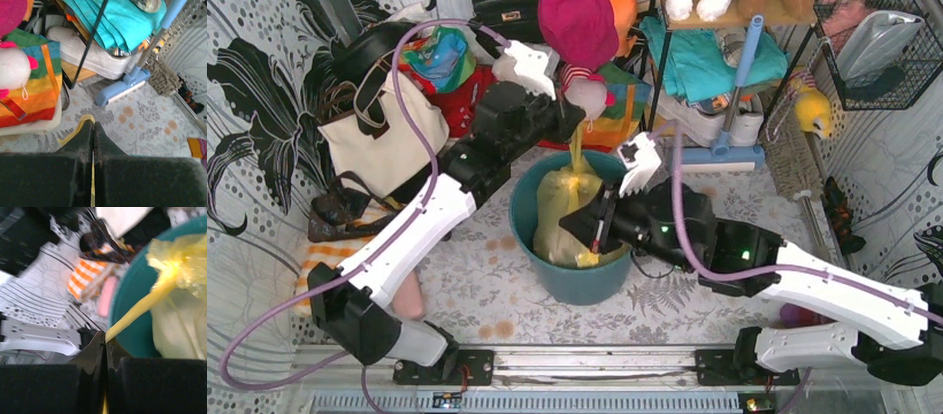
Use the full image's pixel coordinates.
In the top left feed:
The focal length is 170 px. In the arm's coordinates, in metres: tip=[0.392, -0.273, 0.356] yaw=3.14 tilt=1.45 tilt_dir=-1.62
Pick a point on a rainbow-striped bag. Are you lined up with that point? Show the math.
Rainbow-striped bag: at (4, 101)
Spot straight below the gripper: (50, 175)
Error right in the image ≈ -0.141 m
Error up in the image ≈ 0.157 m
Image right, in the arm's axes = (cos(yaw), sin(yaw)) = (cos(3.14), sin(3.14)) = (-1.000, 0.002)
Image up, in the arm's axes = (-sin(yaw), cos(yaw)) = (-0.002, -1.000)
Move = error right × image right + error up × image up = -0.141 × (-1.000, 0.002) + 0.157 × (-0.002, -1.000) = (0.141, -0.157) m
Target = tip + move = (0.392, -0.273) + (0.141, -0.157) = (0.533, -0.430) m
Length of the move = √(0.141² + (-0.157)²) = 0.211 m
Lined up (within 0.02 m)? 0.211 ≥ 0.02, so no
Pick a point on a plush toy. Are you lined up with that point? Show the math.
Plush toy: at (2, 71)
Spot straight below the gripper: (50, 175)
Error right in the image ≈ -0.153 m
Error up in the image ≈ 0.202 m
Image right, in the arm's axes = (cos(yaw), sin(yaw)) = (cos(3.14), sin(3.14)) = (-1.000, 0.002)
Image up, in the arm's axes = (-sin(yaw), cos(yaw)) = (-0.002, -1.000)
Move = error right × image right + error up × image up = -0.153 × (-1.000, 0.002) + 0.202 × (-0.002, -1.000) = (0.153, -0.202) m
Target = tip + move = (0.392, -0.273) + (0.153, -0.202) = (0.545, -0.475) m
Length of the move = √(0.153² + (-0.202)²) = 0.253 m
Lined up (within 0.02 m)? 0.253 ≥ 0.02, so no
